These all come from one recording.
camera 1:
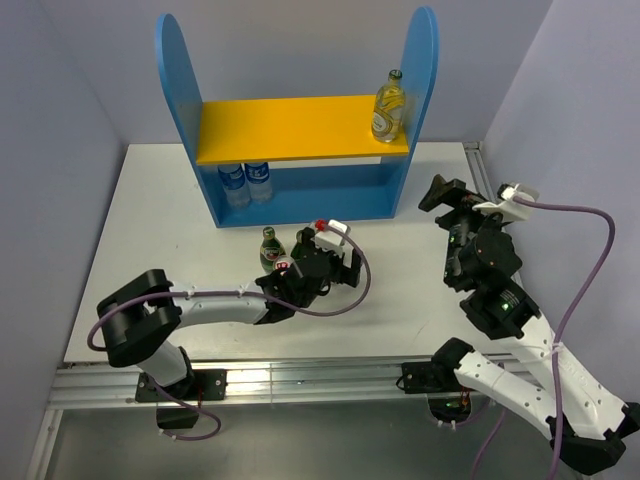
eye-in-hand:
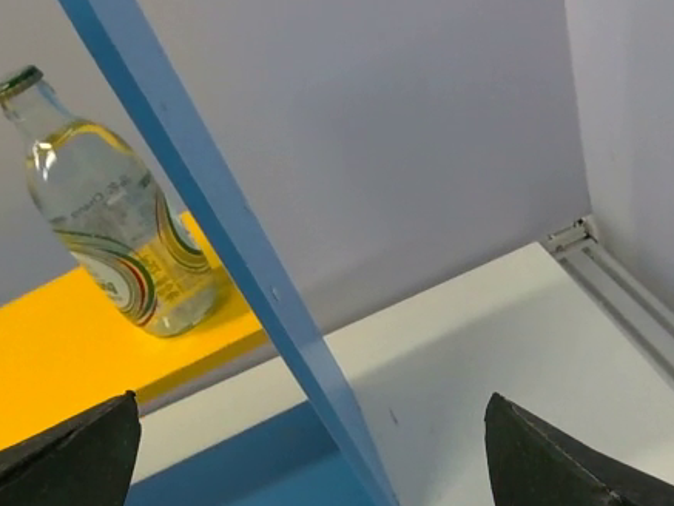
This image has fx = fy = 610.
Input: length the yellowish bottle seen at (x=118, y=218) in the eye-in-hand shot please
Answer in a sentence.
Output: The estimated length of the yellowish bottle seen at (x=118, y=218) in the eye-in-hand shot is 16.8 cm.
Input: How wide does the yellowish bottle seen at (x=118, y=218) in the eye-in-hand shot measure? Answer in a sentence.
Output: A grasp on the yellowish bottle seen at (x=118, y=218) in the eye-in-hand shot requires a jaw opening of about 6.3 cm.
